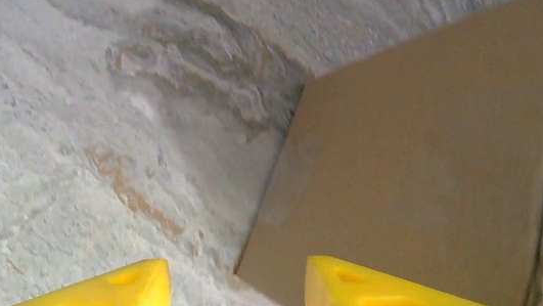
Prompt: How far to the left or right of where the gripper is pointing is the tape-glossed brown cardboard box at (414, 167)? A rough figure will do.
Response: 7 centimetres to the right

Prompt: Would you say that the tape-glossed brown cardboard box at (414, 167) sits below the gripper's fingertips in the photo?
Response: no

